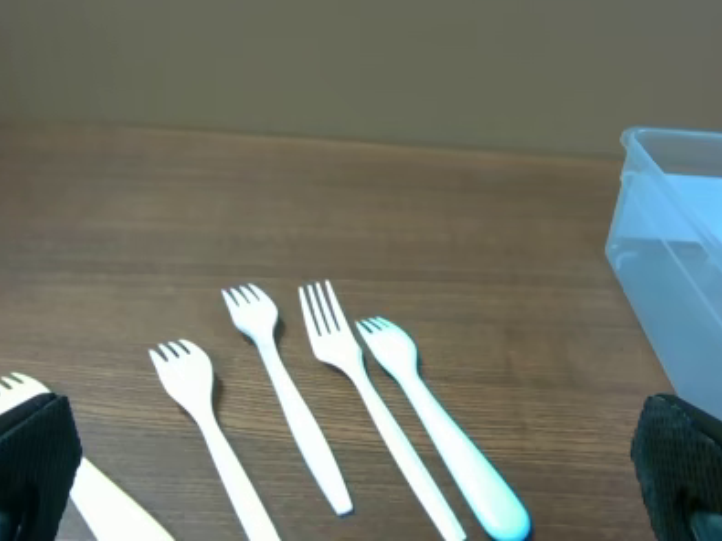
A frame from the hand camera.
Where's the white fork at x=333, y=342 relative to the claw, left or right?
left
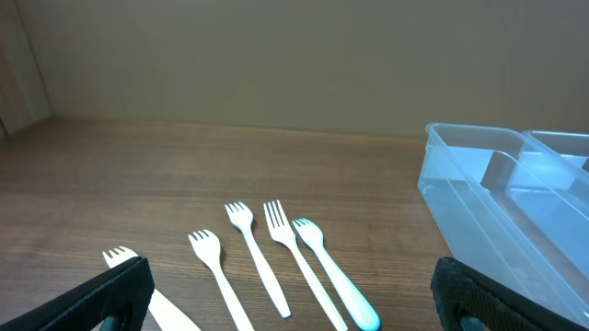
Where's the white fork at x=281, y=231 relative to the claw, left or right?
left
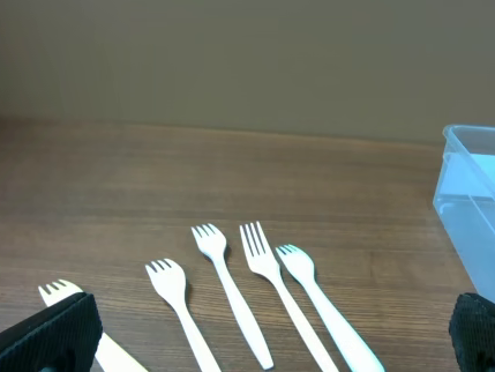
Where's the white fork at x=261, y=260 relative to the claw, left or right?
left
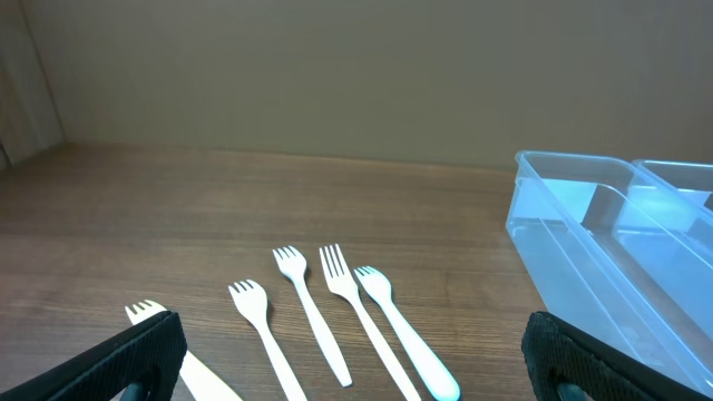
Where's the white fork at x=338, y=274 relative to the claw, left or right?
left
